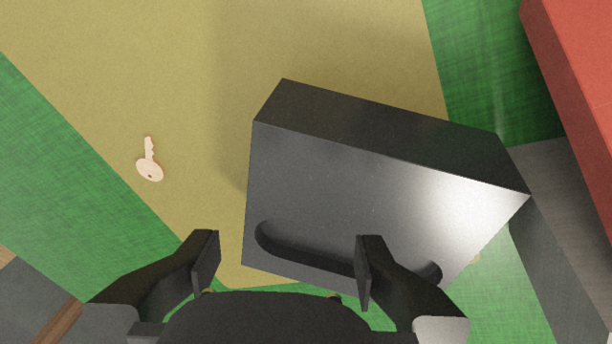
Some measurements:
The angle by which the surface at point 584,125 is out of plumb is 0 degrees.
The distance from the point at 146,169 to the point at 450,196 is 0.241 m.
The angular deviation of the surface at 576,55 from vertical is 34 degrees.
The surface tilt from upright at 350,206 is 90 degrees.
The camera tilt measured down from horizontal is 51 degrees.
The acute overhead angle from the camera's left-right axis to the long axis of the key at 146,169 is 90 degrees.
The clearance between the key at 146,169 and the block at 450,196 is 0.092 m.
